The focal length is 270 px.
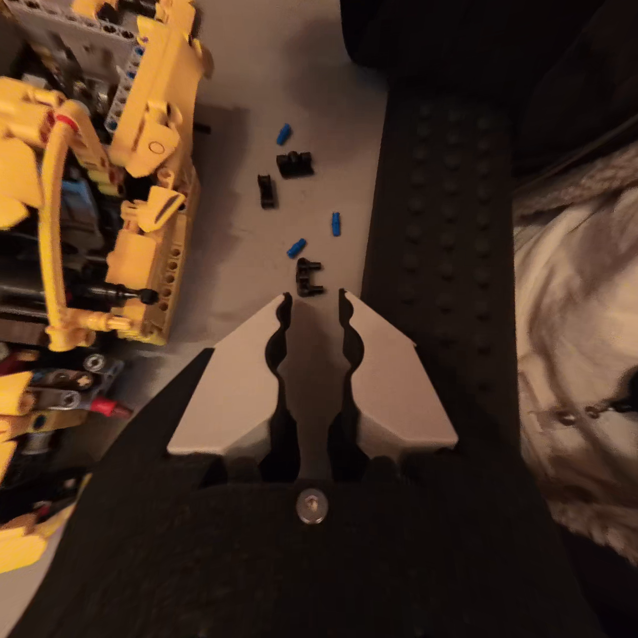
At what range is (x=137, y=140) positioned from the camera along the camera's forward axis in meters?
0.121

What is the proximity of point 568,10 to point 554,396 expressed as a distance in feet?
0.760

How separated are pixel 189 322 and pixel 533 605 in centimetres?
15.8

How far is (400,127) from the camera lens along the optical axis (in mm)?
201

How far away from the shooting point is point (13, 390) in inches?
3.56

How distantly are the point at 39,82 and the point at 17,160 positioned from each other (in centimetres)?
6.3

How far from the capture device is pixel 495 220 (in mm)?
184

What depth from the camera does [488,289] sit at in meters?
0.170

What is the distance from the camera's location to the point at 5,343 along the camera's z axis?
0.095m

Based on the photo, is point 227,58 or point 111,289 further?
point 227,58

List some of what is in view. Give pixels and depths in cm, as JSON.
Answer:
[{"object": "fuzzy coat", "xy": [569, 310], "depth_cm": 17.5}, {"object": "part-built yellow Lego car", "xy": [145, 172], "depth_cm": 11.7}]

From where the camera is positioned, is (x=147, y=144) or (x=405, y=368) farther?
(x=147, y=144)

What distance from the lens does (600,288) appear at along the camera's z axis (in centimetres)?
16.3

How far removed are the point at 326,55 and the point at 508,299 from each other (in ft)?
0.794

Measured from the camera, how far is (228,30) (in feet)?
0.676

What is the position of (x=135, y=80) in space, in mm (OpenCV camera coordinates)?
(-86, -112, 126)

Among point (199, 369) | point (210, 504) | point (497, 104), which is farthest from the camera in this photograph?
point (497, 104)

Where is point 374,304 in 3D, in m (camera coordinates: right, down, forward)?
(0.034, -0.009, 0.162)
